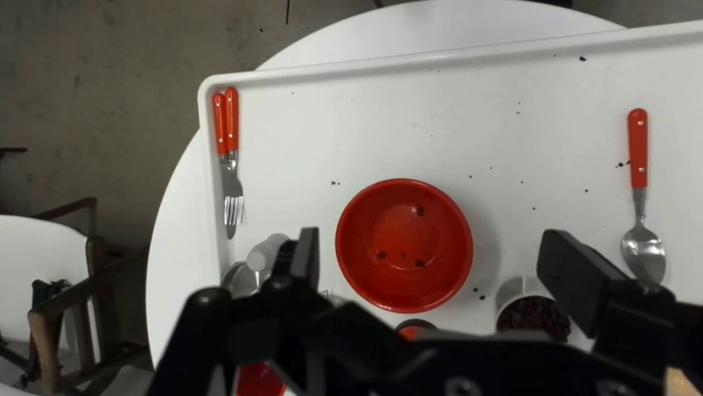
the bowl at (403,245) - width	0.17 m
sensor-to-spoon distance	0.45 m
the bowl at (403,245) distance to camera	0.54 m
